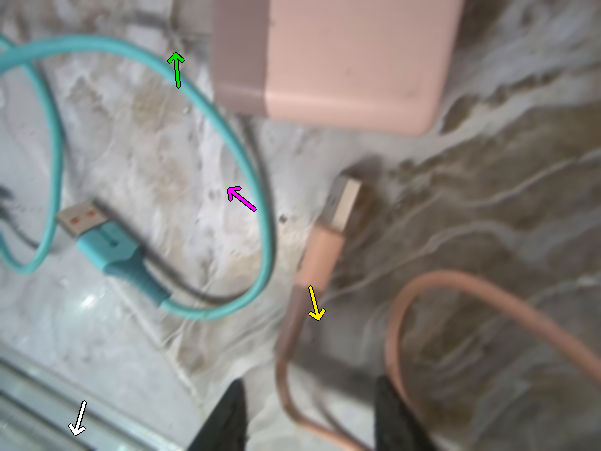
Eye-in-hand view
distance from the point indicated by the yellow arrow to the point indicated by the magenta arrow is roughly 49 millimeters
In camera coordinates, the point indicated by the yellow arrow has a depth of 100 millimeters.
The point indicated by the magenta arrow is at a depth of 99 millimeters.
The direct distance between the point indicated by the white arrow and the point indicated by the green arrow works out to 210 millimeters.
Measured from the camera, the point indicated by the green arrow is 93 millimeters away.
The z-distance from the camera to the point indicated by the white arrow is 185 millimeters.
